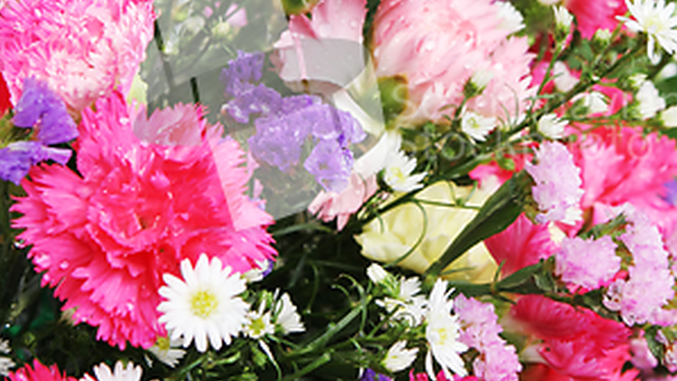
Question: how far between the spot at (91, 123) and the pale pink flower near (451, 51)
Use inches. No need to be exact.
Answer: 4 inches.

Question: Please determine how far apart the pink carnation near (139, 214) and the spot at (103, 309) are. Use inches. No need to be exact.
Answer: 1 inch.

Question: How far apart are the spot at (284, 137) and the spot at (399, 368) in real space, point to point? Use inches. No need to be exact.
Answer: 3 inches.

